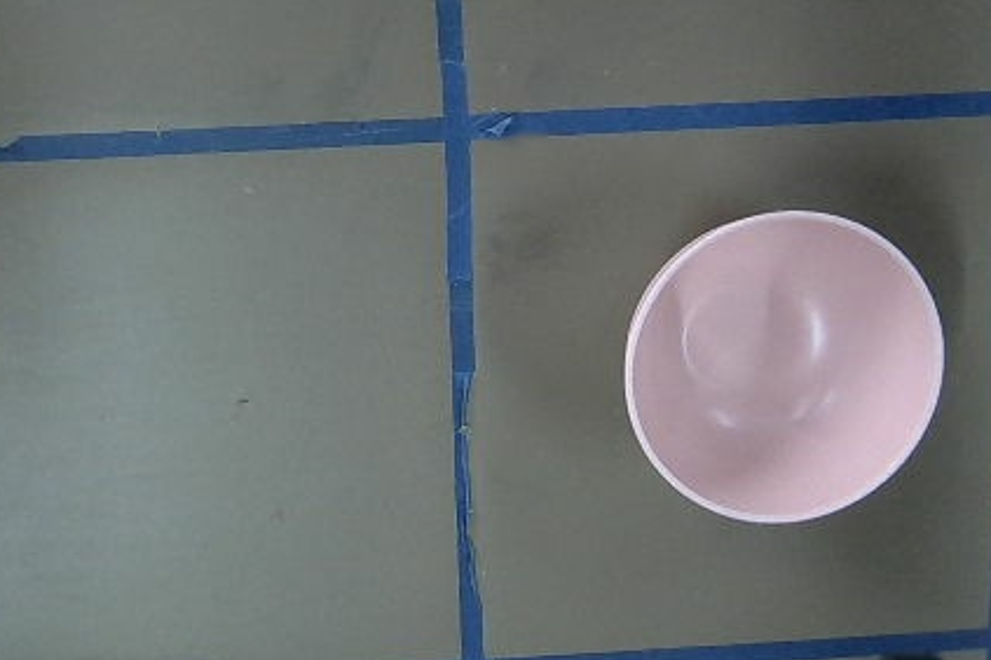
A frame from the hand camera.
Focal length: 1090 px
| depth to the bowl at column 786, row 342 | 452 millimeters |
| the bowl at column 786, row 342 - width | 117 millimeters |
